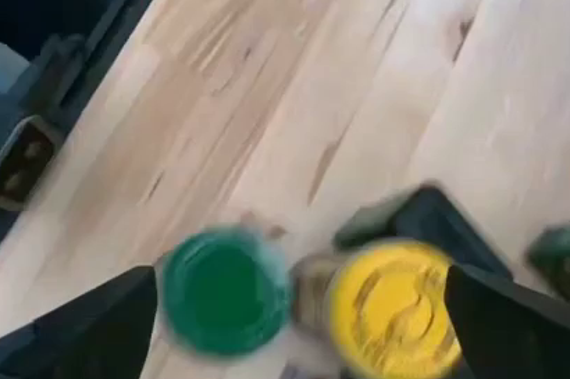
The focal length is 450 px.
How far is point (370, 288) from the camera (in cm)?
14.8
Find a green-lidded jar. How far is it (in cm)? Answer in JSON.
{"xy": [224, 274], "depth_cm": 14.2}
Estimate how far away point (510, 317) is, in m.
0.083
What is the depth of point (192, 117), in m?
0.255
